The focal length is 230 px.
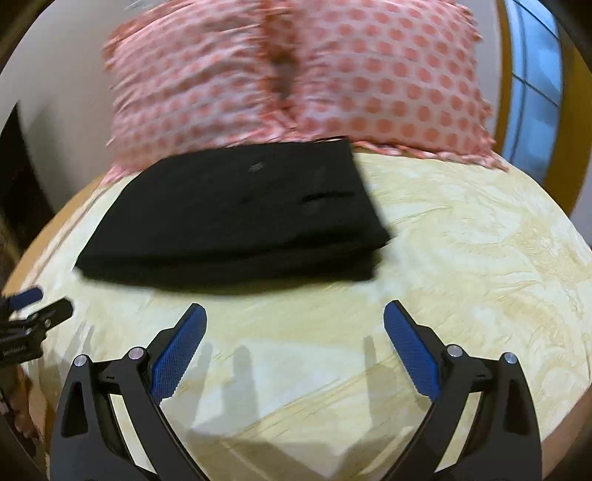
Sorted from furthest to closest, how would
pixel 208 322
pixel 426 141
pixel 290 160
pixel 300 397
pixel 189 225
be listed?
1. pixel 426 141
2. pixel 290 160
3. pixel 189 225
4. pixel 208 322
5. pixel 300 397

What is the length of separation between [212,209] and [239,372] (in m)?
0.15

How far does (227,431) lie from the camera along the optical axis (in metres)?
0.09

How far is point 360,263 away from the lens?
17.4 cm

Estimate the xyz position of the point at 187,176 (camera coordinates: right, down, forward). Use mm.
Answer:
(-143, -84, 268)

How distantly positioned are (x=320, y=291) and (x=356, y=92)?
322 mm

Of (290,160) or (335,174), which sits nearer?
(335,174)

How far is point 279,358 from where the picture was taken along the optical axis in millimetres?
124

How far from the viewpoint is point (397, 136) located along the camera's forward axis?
1.087 feet

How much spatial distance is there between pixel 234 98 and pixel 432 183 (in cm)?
36.0

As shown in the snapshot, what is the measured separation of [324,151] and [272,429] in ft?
0.89

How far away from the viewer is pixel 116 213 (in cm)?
22.6

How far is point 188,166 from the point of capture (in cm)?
28.9

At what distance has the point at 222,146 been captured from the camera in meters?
0.38

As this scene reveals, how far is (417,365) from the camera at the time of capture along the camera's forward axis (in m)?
0.07

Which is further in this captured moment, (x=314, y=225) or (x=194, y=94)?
(x=194, y=94)

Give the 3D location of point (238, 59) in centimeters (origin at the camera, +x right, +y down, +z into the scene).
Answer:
(-10.7, -33.6, 31.6)

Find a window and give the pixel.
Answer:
(533, 85)
